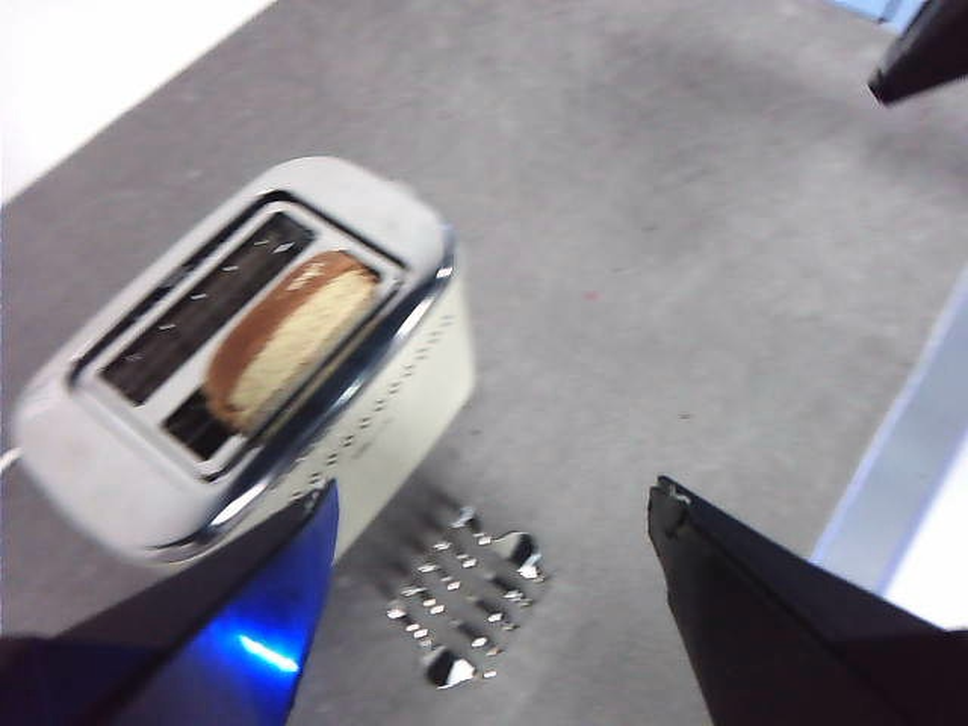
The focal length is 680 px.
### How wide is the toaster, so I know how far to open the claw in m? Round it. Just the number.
0.25

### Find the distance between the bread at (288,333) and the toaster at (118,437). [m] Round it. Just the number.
0.11

